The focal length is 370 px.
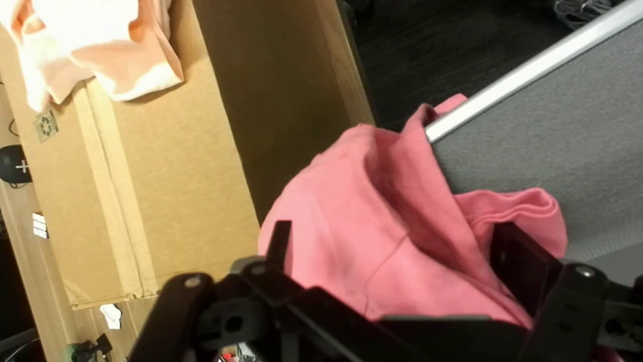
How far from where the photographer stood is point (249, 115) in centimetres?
34.6

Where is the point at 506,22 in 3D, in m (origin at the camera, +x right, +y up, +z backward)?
(0.532, 0.465, -1.070)

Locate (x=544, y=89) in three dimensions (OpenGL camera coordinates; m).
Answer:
(0.084, 0.036, -0.140)

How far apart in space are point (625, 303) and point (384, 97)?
1.214 m

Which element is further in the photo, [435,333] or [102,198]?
[102,198]

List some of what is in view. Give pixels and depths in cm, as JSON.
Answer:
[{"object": "peach shirt", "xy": [125, 71], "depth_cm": 33.8}]

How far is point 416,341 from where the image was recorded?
87mm

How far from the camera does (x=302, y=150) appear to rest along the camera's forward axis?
0.412 m

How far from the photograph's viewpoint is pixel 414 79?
48.00 inches

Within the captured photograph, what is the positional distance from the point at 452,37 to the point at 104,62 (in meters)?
1.071

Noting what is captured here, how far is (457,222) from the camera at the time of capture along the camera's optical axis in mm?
150

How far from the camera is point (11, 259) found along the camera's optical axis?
83.76 inches

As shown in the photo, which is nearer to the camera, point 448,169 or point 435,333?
point 435,333

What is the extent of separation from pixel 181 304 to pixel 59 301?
4.042ft

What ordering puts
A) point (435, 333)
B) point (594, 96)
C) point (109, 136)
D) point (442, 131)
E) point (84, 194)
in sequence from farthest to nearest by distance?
point (84, 194) → point (109, 136) → point (442, 131) → point (594, 96) → point (435, 333)

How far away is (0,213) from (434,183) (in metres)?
1.468

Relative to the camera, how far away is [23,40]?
36.8cm

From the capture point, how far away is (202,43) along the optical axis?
0.320 metres
